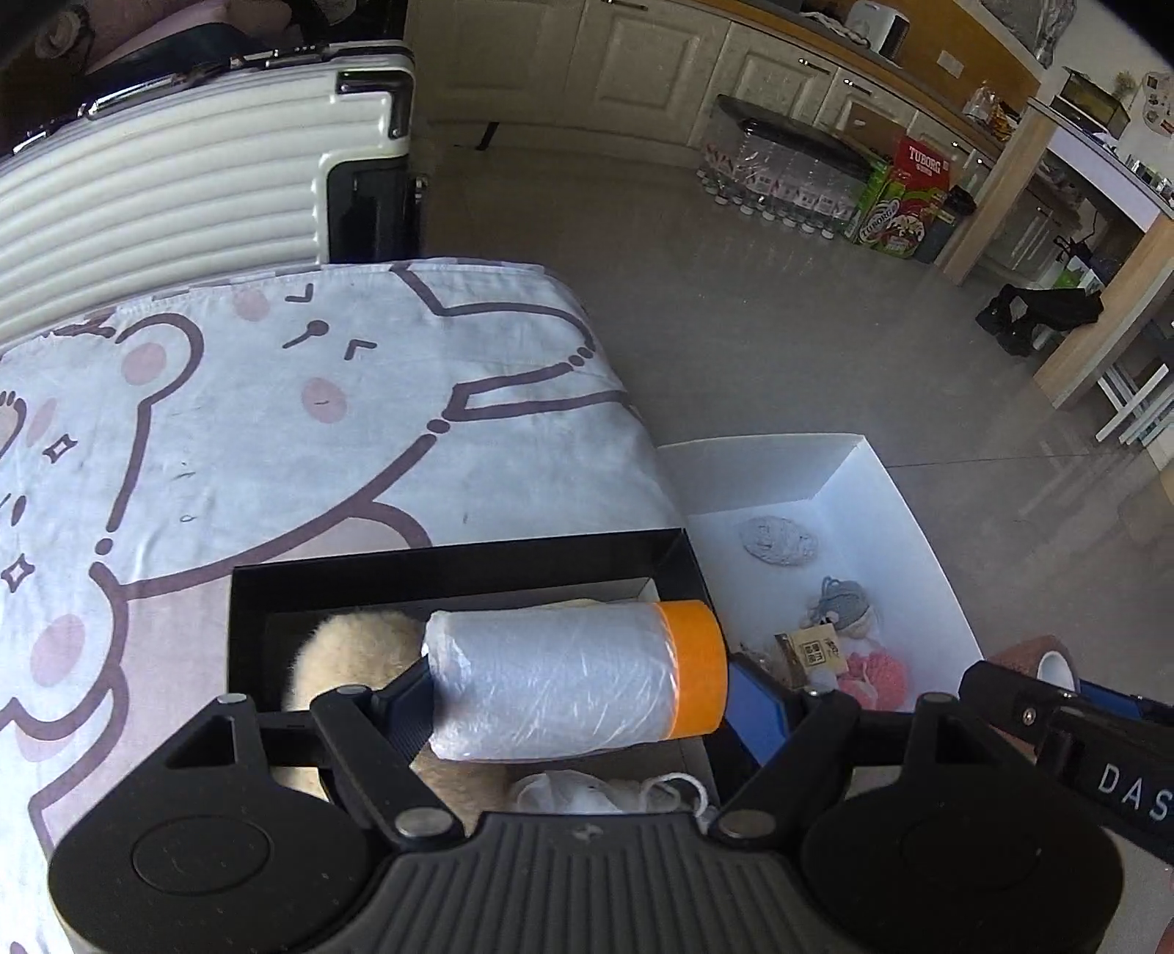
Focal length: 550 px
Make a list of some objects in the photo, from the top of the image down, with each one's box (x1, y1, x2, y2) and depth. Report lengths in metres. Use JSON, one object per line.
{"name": "red Tuborg box", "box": [847, 136, 950, 258], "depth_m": 1.066}
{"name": "white box", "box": [658, 434, 982, 709], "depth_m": 0.571}
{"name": "black box", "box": [227, 529, 712, 711], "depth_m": 0.208}
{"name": "beige plush toy", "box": [275, 612, 508, 832], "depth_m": 0.179}
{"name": "pink plush toy", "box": [838, 650, 908, 711], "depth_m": 0.463}
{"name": "white plastic bag", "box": [507, 770, 709, 818], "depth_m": 0.189}

